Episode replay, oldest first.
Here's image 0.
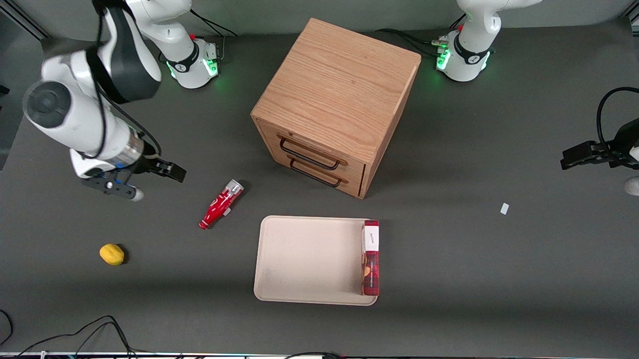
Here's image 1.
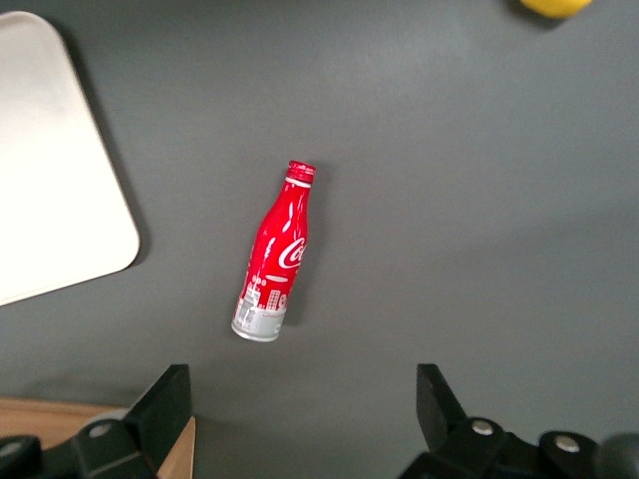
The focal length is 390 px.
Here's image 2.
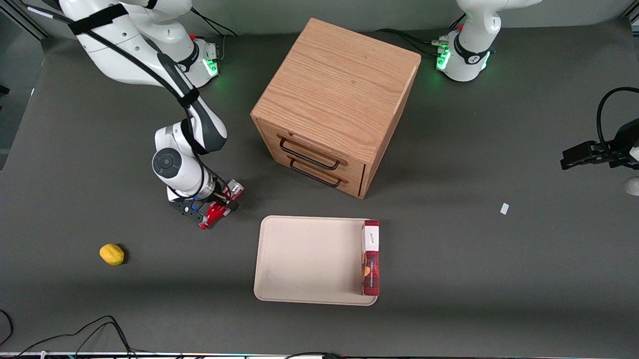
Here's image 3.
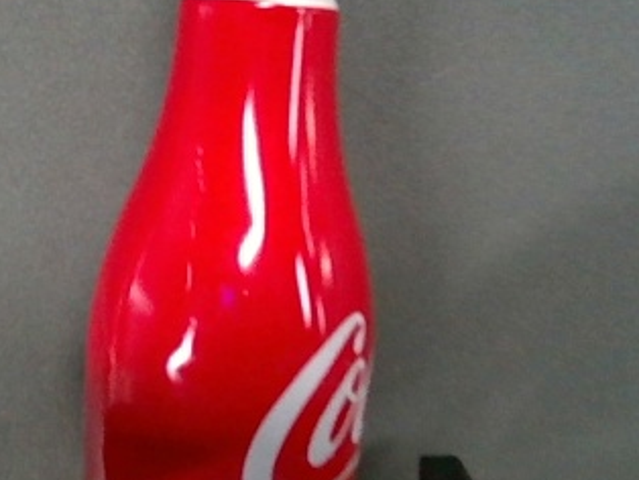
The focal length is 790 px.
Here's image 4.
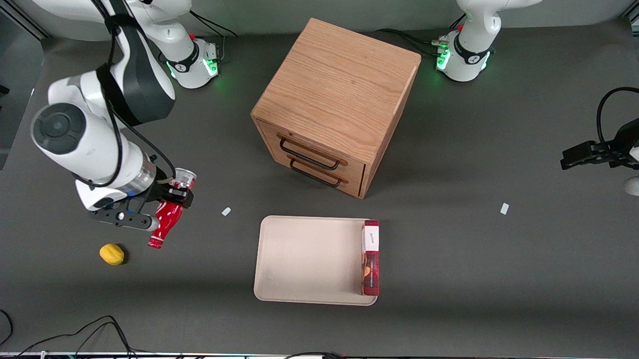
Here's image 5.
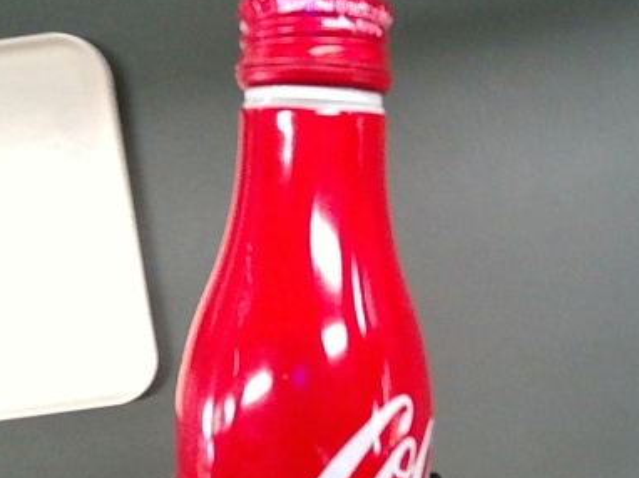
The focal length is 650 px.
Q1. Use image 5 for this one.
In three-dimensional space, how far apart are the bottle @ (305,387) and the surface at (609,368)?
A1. 0.452 meters.

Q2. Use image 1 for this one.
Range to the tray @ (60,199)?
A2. 0.414 meters.

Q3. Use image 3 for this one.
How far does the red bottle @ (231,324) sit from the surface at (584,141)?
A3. 0.093 meters.

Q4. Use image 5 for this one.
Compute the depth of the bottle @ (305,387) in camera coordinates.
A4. 0.103 meters.

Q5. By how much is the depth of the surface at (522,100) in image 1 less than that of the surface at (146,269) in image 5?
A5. 0.076 meters.

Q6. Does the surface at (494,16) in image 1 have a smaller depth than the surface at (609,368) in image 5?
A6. Yes.

